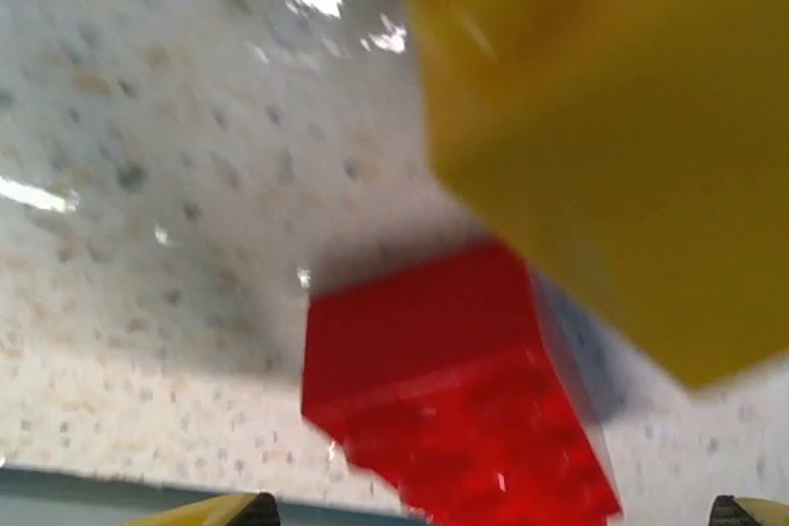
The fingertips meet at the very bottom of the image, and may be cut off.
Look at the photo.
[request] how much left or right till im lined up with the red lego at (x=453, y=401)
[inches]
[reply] 0.2 left
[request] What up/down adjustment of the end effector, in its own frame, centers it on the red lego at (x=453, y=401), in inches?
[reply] 1.0 up
